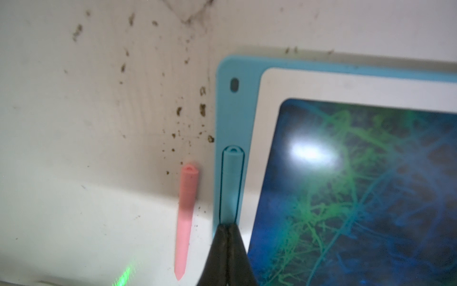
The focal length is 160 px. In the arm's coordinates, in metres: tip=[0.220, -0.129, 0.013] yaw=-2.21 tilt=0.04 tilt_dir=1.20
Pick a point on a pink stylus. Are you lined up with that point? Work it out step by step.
Pink stylus: pixel (189, 172)
Where the gripper would land: (228, 222)
Offset right in the picture ≈ -0.018 m
Offset up in the picture ≈ 0.040 m
Picture right, in the arm's axes = (cos(yaw), sin(yaw)) = (cos(-2.21), sin(-2.21)) = (-0.597, -0.803)
Picture up, in the arm's axes = (-sin(yaw), cos(yaw)) = (0.803, -0.597)
Move = offset right · picture right + offset up · picture up = -0.018 · (-0.597, -0.803) + 0.040 · (0.803, -0.597) = (0.043, -0.009) m
Target = tip + move = (0.220, -0.129) + (0.043, -0.009) = (0.263, -0.138) m
Length of the move = √(0.043² + (-0.009)²) = 0.044 m
Lined up (within 0.02 m)? 0.044 ≥ 0.02, so no
